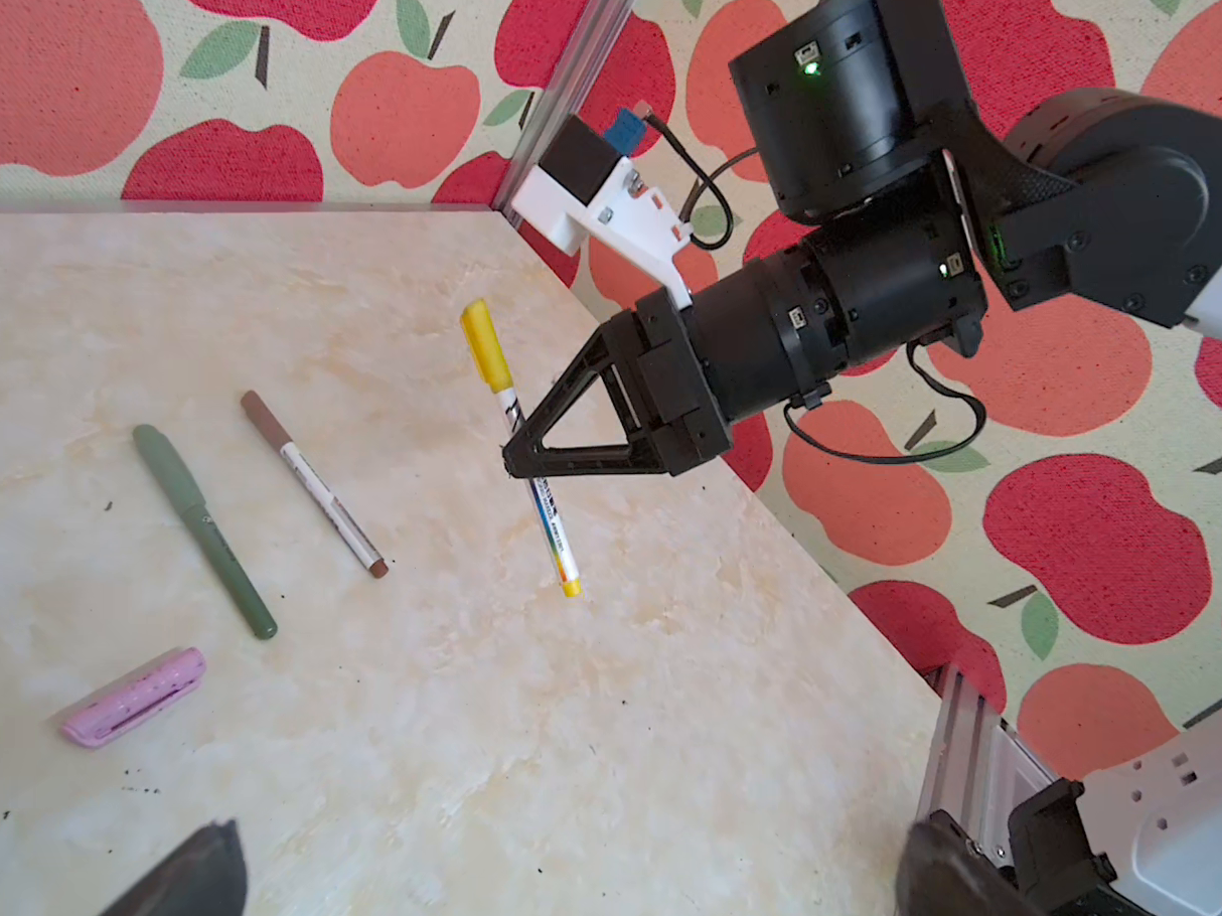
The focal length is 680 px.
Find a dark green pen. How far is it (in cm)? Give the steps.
Location: (156, 450)
Opposite edges: (141, 425), (271, 637)
Span in the image = √((271 − 141)² + (637 − 425)²) = 249 px
Real span ≈ 13.8 cm
Depth = focal length × real span / span in the image = 680 × 13.8 / 249 = 37.7 cm
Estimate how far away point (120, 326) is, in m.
0.43
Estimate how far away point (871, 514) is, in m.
0.74
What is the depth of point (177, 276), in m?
0.48
